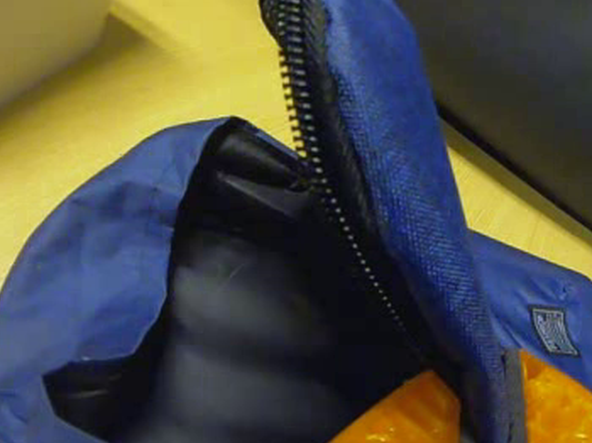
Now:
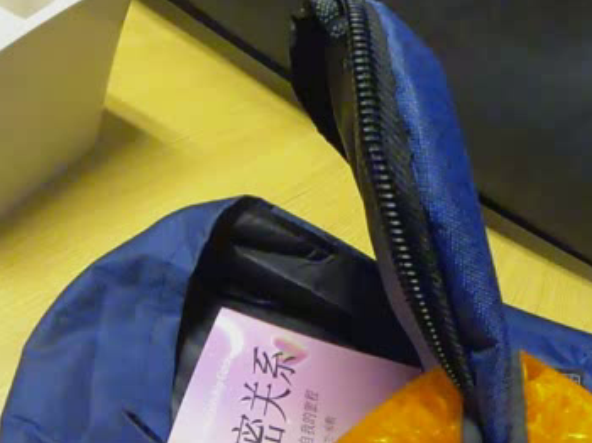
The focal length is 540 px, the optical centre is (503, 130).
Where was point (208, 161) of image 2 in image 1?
[208, 74]
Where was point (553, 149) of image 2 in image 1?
[560, 101]
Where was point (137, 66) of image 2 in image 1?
out of view
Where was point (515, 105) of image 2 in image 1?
[528, 52]
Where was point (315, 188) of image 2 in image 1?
hidden
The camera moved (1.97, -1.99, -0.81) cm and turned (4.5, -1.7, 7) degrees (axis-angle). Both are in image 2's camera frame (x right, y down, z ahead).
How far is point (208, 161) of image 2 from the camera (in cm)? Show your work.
In image 1: (208, 74)
Lens distortion: too large to triangulate
Depth by eye ≈ 42.7 cm
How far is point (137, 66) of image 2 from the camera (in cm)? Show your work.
In image 1: out of view, so can't triangulate
Depth by eye ≈ 47.7 cm
